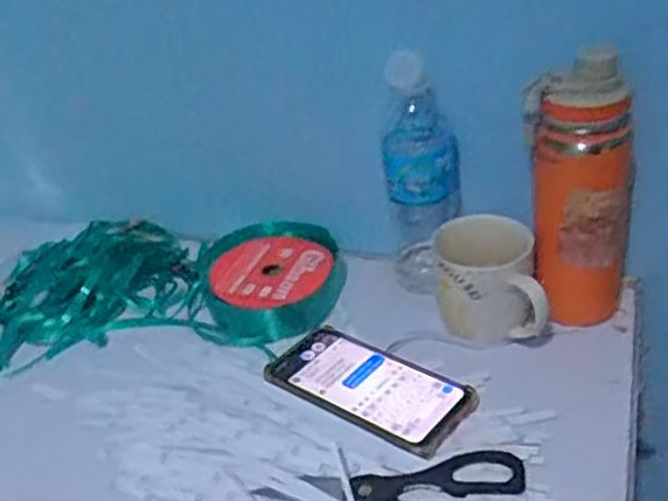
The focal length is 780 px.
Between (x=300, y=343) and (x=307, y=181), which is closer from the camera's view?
(x=300, y=343)

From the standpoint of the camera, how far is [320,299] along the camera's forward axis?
74.7 centimetres

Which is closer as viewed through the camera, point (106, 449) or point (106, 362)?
point (106, 449)

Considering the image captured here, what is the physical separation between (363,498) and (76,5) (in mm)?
537

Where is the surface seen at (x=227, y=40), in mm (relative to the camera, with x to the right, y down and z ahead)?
(-95, -189, 721)

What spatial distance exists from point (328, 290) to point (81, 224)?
32.5cm

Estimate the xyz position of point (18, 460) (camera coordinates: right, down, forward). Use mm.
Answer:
(-245, 164, 627)

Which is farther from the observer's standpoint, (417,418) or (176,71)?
(176,71)

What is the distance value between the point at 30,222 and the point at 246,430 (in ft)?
1.44

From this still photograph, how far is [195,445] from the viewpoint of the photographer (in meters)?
0.62

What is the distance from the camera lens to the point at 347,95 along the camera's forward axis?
692 mm

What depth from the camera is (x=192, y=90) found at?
780 mm

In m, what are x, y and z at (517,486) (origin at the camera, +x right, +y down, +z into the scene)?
(0.129, 0.166, 0.536)

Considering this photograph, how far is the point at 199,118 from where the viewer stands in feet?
2.62

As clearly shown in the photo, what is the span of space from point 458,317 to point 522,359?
6.5 centimetres

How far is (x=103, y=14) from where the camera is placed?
0.77 metres

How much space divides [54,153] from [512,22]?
0.56 meters

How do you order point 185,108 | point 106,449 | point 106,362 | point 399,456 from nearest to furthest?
point 399,456 < point 106,449 < point 106,362 < point 185,108

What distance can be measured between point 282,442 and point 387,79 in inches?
11.99

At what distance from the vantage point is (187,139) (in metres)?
0.82

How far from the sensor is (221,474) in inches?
22.97

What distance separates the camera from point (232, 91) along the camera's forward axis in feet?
2.49

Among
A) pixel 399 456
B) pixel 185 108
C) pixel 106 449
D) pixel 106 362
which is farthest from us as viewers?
pixel 185 108
